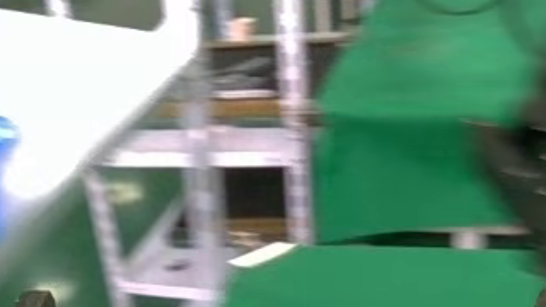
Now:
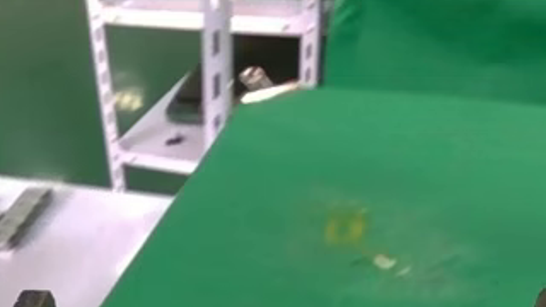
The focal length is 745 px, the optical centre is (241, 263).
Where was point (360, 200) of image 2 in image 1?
out of view
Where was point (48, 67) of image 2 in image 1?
hidden
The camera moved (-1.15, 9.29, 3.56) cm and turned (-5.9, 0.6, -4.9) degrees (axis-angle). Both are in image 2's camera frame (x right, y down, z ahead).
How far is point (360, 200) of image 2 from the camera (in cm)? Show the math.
Match in image 1: out of view, so can't triangulate
Depth ≈ 65.5 cm
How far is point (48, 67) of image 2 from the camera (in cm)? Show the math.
Match in image 1: hidden, so can't triangulate
Depth ≈ 295.3 cm
